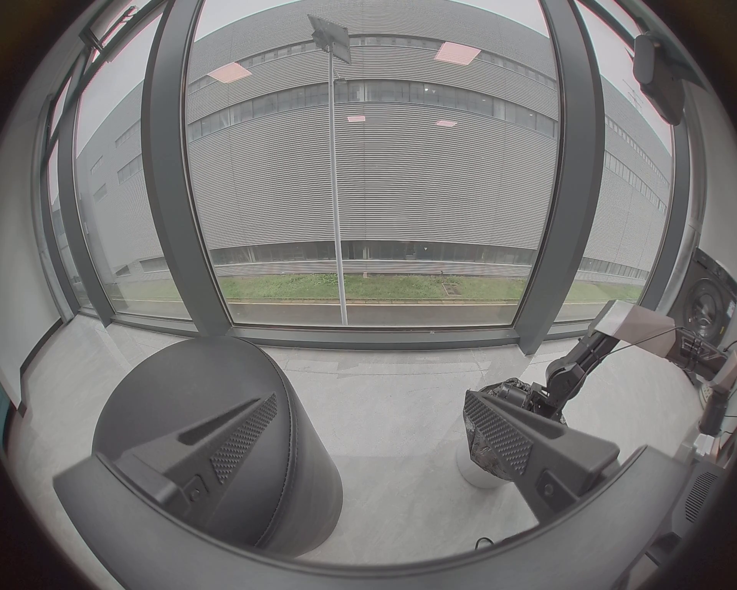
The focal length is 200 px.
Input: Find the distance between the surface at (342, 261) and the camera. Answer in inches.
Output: 28.2 in
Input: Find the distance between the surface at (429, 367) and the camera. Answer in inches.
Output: 29.0 in
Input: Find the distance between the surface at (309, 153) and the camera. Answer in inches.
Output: 20.8 in
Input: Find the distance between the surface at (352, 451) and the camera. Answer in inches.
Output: 19.0 in
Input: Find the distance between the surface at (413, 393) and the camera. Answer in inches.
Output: 25.3 in
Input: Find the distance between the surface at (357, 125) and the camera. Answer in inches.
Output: 19.1 in
